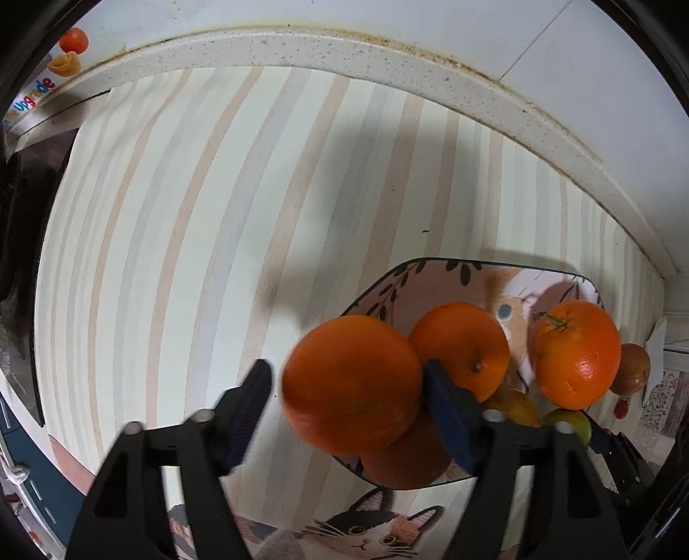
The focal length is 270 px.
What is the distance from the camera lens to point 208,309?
0.532 feet

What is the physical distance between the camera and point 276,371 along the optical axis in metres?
0.17

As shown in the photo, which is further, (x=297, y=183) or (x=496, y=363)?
(x=297, y=183)

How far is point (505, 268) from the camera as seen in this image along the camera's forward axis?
0.15 metres

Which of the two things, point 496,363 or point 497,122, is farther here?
point 497,122

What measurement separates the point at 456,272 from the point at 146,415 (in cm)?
25.9

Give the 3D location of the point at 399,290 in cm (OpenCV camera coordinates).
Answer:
(3.1, -0.1, 15.2)

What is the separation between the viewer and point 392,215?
17.3 centimetres

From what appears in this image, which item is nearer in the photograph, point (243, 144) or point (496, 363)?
point (496, 363)

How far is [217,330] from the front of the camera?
162 millimetres

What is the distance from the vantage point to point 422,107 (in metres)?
0.18

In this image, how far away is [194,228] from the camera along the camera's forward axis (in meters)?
0.16

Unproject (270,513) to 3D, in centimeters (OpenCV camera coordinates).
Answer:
(-6.5, 19.0, 16.1)

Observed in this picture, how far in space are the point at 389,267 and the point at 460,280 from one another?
1.87 inches

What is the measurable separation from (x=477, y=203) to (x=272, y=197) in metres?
0.15

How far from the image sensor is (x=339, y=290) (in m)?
0.17

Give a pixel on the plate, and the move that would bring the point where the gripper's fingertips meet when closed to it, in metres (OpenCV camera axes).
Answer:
[379,293], offset (0.019, -0.034, 0.015)

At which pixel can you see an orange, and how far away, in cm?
(351,383), 8.8 cm

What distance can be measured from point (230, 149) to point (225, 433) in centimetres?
18.6
